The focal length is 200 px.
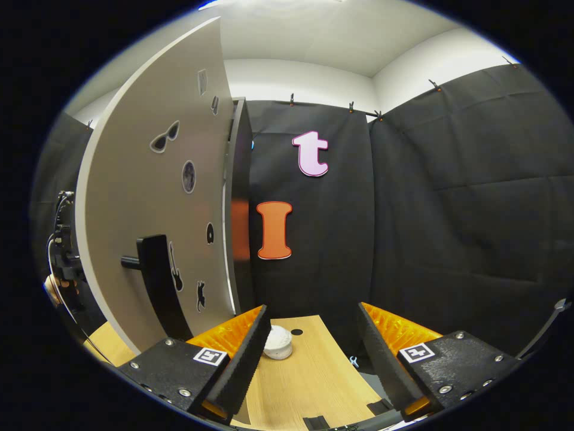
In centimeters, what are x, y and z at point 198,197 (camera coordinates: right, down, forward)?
(-12.0, -2.7, 23.9)

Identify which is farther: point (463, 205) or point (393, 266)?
point (393, 266)

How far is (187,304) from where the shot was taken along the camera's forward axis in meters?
0.172

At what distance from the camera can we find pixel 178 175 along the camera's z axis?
0.174m

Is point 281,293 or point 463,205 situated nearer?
point 463,205

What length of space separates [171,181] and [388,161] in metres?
0.871

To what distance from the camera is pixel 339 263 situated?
80.0 cm

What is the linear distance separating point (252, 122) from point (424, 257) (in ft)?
3.154

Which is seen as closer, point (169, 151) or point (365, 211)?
point (169, 151)

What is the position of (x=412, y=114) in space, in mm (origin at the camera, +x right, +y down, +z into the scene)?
(522, -508, 592)

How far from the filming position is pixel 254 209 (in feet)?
2.506

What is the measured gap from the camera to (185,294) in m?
0.174

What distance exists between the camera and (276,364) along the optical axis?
471mm

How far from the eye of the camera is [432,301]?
492 mm

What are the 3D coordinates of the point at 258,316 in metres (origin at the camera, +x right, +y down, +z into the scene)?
(-0.023, 0.084, 0.124)

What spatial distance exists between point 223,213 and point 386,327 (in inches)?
13.63

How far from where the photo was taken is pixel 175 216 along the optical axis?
173mm

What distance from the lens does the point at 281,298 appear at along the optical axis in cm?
79.3

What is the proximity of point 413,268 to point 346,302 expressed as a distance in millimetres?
376

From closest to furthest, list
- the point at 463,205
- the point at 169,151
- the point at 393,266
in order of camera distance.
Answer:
the point at 169,151 < the point at 463,205 < the point at 393,266

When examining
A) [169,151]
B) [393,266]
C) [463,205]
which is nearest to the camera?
[169,151]

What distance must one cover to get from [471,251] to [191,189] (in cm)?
73.1

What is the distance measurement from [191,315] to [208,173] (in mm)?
224
